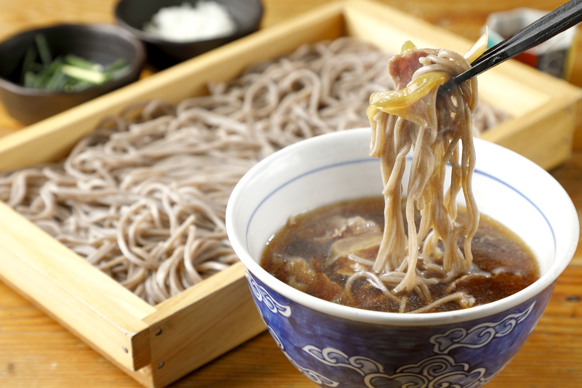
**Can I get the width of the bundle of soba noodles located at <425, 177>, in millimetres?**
Around 34 mm

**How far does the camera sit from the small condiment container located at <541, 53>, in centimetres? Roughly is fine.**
Around 60 cm

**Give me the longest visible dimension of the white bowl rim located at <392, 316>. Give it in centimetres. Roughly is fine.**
Around 11 cm

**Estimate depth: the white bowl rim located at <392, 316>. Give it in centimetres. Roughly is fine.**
Around 29 cm

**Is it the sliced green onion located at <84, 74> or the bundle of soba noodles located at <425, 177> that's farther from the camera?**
The sliced green onion

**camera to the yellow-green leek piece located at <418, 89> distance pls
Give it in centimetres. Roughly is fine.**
Around 32 cm

